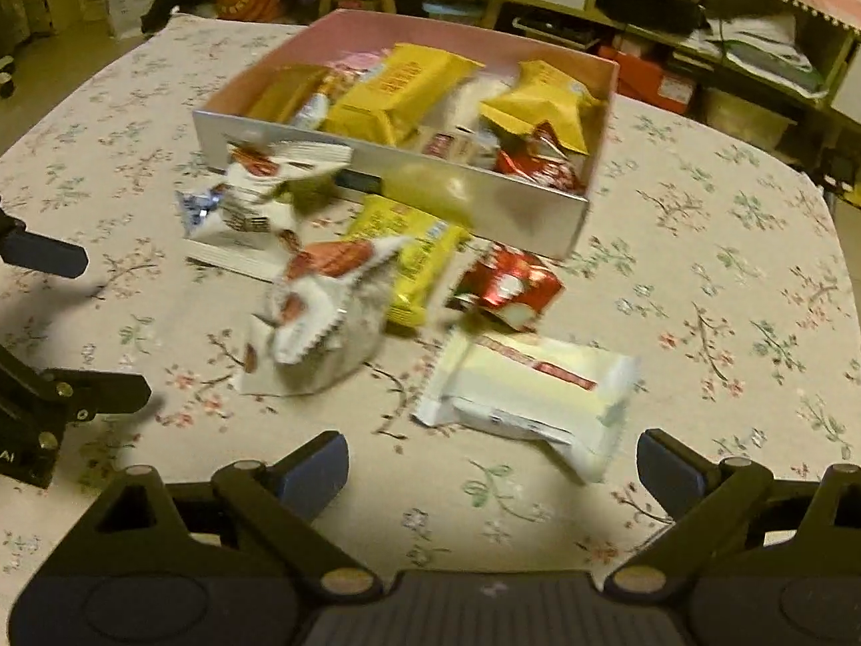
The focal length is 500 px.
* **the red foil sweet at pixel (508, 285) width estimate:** 3.9 cm.
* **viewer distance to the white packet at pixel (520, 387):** 20.9 cm.
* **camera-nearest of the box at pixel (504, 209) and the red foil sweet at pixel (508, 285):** The red foil sweet.
